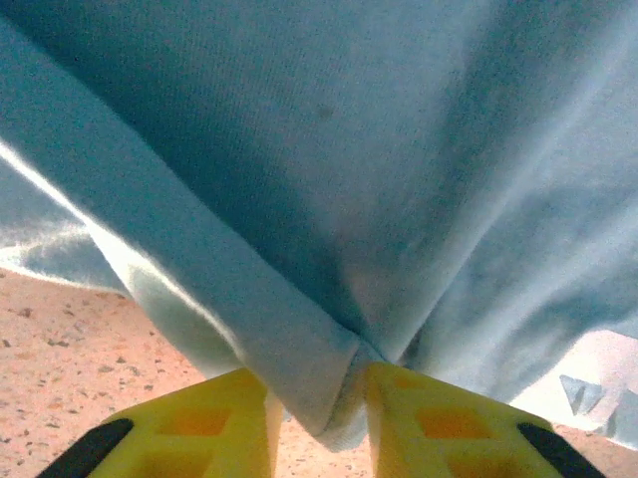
Input: What's the z-distance of the point at (508, 373) from the camera?
Output: 4.8 inches
Input: Depth estimate for the point at (82, 383), please.
Output: 4.5 inches
Input: The point at (461, 364) closer than the point at (531, 94)?
Output: no
Input: Hey, which is nearer the camera, the point at (97, 384) or the point at (144, 64)?
Output: the point at (144, 64)
Input: How far does the camera sit from the point at (560, 297)?
Output: 4.5 inches
Input: distance from the point at (82, 383) to the point at (531, 94)?
Output: 5.5 inches
Input: how far is the point at (97, 384) from the point at (461, 364) in real life
Output: 4.3 inches
